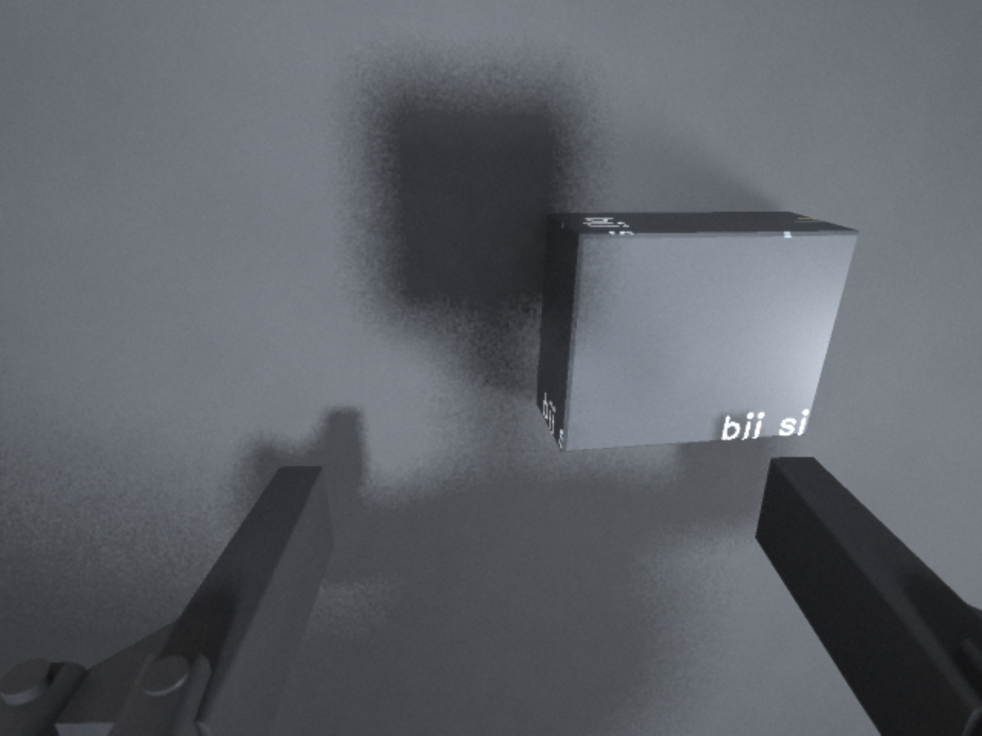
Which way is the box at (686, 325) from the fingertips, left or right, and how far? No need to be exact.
right: 3 cm

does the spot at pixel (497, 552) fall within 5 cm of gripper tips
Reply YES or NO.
NO

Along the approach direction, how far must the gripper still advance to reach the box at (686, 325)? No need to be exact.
3 cm

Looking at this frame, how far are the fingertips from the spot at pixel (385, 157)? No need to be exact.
8 cm

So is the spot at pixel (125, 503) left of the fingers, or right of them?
left

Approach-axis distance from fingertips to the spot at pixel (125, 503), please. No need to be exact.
3 cm

